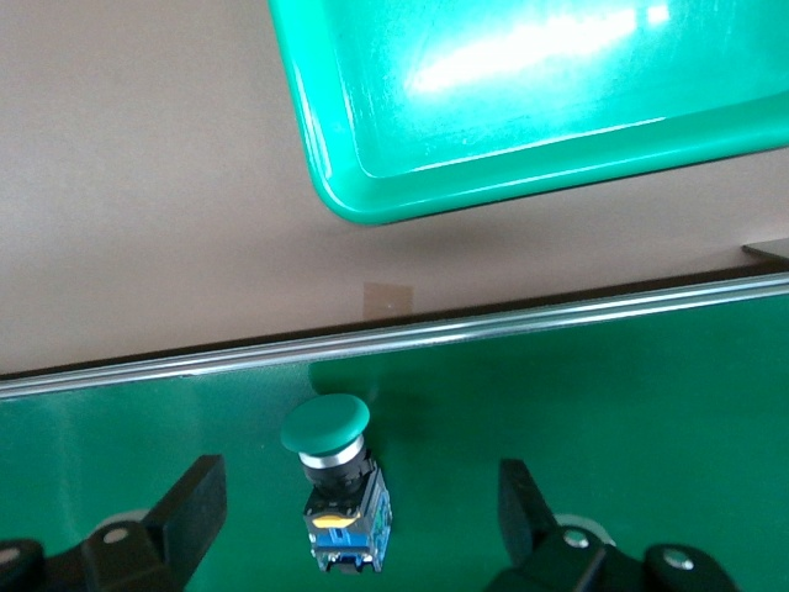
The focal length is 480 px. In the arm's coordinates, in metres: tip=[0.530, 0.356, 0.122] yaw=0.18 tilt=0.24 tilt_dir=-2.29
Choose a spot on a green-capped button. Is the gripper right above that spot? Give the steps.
Green-capped button: at (324, 424)
Spot straight below the gripper: (395, 397)
Error right in the picture ≈ -0.028 m
Error up in the picture ≈ -0.006 m
Picture right, in the arm's axes = (cos(yaw), sin(yaw)) = (cos(0.18), sin(0.18)) = (0.984, 0.179)
Picture up, in the arm's axes = (-sin(yaw), cos(yaw)) = (-0.179, 0.984)
Move = error right * picture right + error up * picture up = -0.028 * (0.984, 0.179) + (-0.006) * (-0.179, 0.984) = (-0.026, -0.011) m
Target = tip + move = (0.530, 0.356) + (-0.026, -0.011) = (0.504, 0.345) m
Distance to move = sqrt((-0.026)^2 + (-0.011)^2) = 0.028 m
Lined up (within 0.02 m)? 0.028 >= 0.02, so no
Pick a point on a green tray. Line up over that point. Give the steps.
Green tray: at (437, 107)
Spot straight below the gripper: (395, 397)
Error right in the picture ≈ 0.010 m
Error up in the picture ≈ 0.130 m
Picture right, in the arm's axes = (cos(yaw), sin(yaw)) = (cos(0.18), sin(0.18)) = (0.984, 0.179)
Picture up, in the arm's axes = (-sin(yaw), cos(yaw)) = (-0.179, 0.984)
Move = error right * picture right + error up * picture up = 0.010 * (0.984, 0.179) + 0.130 * (-0.179, 0.984) = (-0.013, 0.130) m
Target = tip + move = (0.530, 0.356) + (-0.013, 0.130) = (0.517, 0.486) m
Distance to move = sqrt((-0.013)^2 + 0.130^2) = 0.131 m
Lined up to begin with (within 0.02 m)? 0.131 >= 0.02, so no
